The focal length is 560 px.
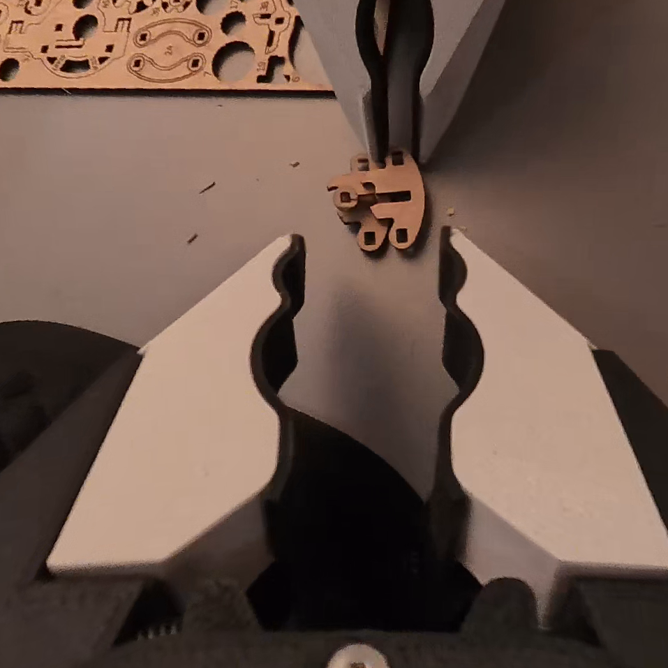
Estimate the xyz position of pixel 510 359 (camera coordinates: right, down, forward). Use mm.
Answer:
(29, 3, 90)

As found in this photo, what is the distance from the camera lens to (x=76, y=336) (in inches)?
7.24

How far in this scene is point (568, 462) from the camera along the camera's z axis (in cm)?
7.4

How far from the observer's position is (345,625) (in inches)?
5.53

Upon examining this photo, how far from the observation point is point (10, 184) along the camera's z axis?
21.3 centimetres

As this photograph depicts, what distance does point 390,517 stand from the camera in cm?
14.9

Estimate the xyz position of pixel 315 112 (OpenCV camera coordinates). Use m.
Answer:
(-0.006, -0.075, 0.181)

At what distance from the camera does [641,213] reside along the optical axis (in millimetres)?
146

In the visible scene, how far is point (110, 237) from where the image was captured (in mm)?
197

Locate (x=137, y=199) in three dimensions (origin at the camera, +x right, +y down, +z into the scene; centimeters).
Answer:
(-6.7, -4.9, 19.6)

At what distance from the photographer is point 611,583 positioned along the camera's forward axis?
0.062m

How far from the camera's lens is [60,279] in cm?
20.1
